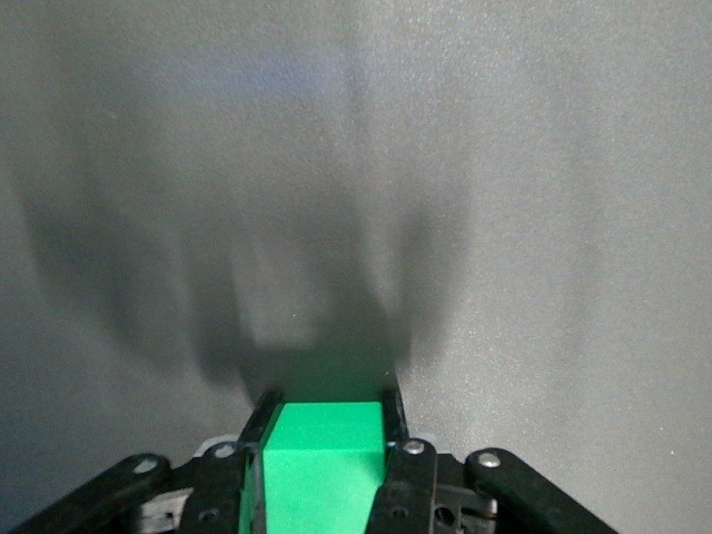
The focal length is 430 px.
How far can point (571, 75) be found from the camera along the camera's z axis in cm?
12.4

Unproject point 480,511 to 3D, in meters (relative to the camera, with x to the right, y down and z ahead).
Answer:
(0.029, 0.058, 0.104)

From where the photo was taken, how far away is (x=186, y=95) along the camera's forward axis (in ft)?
0.415

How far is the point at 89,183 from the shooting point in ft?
0.441

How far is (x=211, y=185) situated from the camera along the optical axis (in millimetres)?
134

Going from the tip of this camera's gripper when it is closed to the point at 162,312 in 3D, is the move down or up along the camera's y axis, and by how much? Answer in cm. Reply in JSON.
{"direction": "up", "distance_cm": 4.8}

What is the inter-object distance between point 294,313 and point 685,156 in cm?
13.2

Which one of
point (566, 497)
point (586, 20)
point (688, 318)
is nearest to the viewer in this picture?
point (566, 497)

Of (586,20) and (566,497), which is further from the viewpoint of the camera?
(586,20)

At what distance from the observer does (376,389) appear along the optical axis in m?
0.156

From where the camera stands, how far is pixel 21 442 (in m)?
0.164

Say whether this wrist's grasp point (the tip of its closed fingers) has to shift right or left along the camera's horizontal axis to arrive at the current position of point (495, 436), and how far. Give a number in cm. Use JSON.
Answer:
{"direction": "right", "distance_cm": 6.2}

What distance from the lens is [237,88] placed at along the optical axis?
12.6 cm

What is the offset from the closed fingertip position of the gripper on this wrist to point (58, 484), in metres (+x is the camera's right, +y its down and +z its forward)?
(-0.110, 0.022, 0.006)

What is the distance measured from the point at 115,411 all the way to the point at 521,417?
151 mm

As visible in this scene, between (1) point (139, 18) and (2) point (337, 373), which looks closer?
(1) point (139, 18)

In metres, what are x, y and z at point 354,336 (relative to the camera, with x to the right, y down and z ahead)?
(-0.002, 0.022, 0.150)

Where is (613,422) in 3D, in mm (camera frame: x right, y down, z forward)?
(95, 56, 159)

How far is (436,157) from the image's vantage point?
0.131 m

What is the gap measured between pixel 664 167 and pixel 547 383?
0.263 ft

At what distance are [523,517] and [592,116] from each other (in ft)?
0.363

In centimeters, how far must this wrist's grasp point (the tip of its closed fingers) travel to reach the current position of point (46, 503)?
12.0

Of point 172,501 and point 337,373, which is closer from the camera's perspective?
point 172,501

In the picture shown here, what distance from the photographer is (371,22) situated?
12.0 centimetres

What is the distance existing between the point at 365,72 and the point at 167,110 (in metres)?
0.060

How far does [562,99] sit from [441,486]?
0.113 metres

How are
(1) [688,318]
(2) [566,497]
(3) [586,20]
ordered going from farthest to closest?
(1) [688,318] > (3) [586,20] > (2) [566,497]
